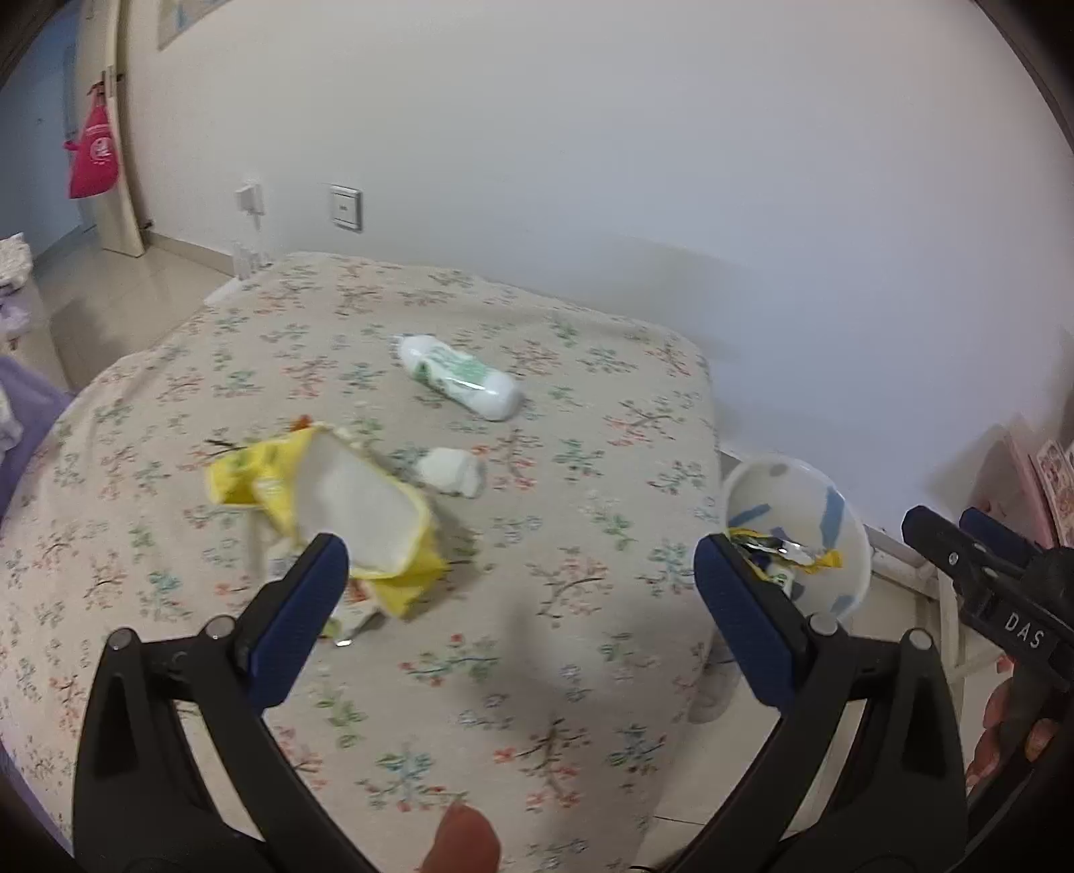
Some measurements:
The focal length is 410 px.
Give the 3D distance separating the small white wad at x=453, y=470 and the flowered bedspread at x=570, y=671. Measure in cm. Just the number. 14.9
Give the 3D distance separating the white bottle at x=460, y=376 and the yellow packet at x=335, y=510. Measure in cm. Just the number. 16.6
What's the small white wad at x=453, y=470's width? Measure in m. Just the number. 0.031
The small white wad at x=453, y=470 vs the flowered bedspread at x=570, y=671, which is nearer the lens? flowered bedspread
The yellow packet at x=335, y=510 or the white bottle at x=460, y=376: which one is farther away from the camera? white bottle
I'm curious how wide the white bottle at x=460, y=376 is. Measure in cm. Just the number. 4.0
